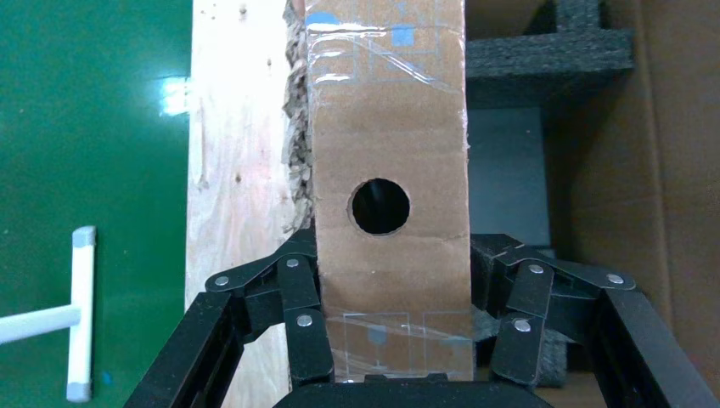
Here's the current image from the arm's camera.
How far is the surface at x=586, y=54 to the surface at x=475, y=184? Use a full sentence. The Euclidean distance from the surface at x=586, y=54 to the surface at x=475, y=184 measures 17.2 cm.
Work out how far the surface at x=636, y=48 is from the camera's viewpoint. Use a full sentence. The surface at x=636, y=48 appears at a camera distance of 35.9 cm.
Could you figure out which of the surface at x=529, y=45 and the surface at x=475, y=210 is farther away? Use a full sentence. Depth comparison of the surface at x=529, y=45 and the surface at x=475, y=210: the farther is the surface at x=475, y=210.
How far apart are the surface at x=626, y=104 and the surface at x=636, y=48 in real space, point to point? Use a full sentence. The distance from the surface at x=626, y=104 to the surface at x=636, y=48 is 5.3 cm.
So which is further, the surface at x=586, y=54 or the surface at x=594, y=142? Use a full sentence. In this photo, of the surface at x=586, y=54 and the surface at x=594, y=142, the more distant one is the surface at x=594, y=142.
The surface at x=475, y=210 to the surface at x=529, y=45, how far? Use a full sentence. The surface at x=475, y=210 and the surface at x=529, y=45 sit about 18.7 cm from each other.
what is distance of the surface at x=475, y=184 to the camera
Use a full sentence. As far as I can tell, the surface at x=475, y=184 is 45.1 cm from the camera.
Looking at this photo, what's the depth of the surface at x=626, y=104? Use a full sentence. From where the picture was taken, the surface at x=626, y=104 is about 37.5 cm away.
